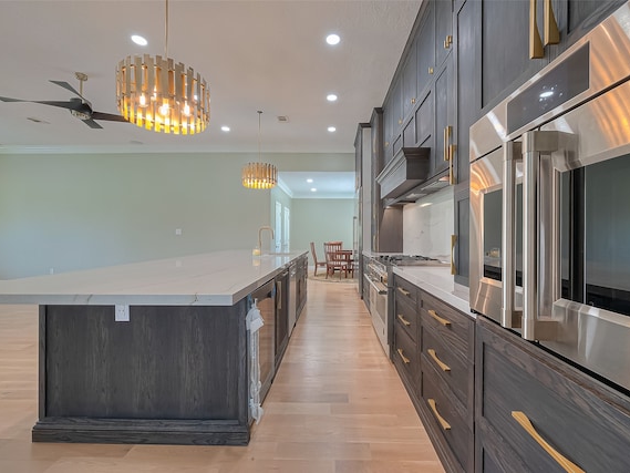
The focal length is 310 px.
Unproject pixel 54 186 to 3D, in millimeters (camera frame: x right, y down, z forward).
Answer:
(-5509, -1058, 6815)

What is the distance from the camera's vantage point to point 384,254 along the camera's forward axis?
12.8ft

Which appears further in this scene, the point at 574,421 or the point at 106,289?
the point at 106,289

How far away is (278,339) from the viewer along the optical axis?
2.44 meters

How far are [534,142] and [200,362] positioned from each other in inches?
64.0

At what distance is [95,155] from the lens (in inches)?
267

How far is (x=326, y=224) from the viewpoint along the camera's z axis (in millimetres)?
11196

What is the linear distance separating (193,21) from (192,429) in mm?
3060

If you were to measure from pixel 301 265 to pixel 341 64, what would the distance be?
7.78ft

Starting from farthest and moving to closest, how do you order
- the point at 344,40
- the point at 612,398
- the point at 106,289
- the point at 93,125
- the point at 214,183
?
the point at 214,183 → the point at 93,125 → the point at 344,40 → the point at 106,289 → the point at 612,398

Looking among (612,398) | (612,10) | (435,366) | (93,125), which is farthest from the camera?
(93,125)

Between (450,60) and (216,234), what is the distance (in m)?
5.80

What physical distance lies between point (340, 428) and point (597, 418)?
55.3 inches

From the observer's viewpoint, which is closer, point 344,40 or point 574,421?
point 574,421

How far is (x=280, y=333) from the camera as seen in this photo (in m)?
2.54

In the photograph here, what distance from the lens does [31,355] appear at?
2827 millimetres

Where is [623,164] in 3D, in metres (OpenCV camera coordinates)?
(0.53, -0.12, 0.51)

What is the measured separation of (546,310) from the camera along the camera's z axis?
0.64m

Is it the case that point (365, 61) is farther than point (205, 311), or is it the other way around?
point (365, 61)

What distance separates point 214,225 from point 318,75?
13.6 feet

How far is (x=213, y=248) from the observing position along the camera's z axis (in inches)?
267

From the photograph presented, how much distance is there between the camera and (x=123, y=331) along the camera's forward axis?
160 cm

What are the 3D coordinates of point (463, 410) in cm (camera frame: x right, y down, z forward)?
(55, 65, 114)
